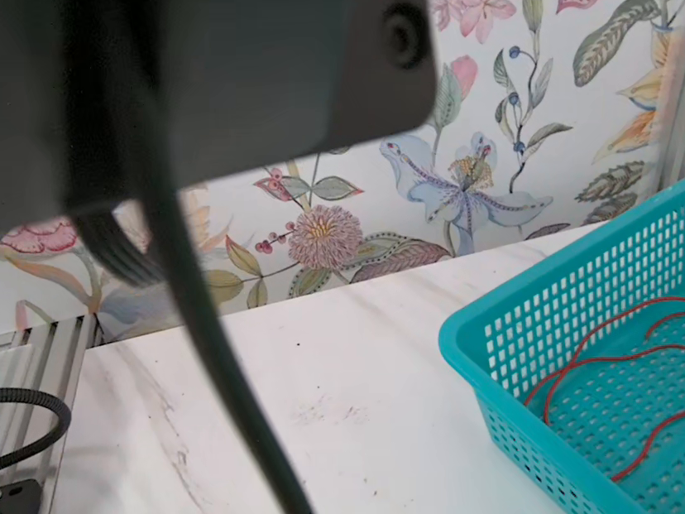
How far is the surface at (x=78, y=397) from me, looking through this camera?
~21.7 inches
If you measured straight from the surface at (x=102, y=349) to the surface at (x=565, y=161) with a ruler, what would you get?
~22.8 inches
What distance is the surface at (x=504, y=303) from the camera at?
~16.9 inches
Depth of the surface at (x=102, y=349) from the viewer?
~23.8 inches
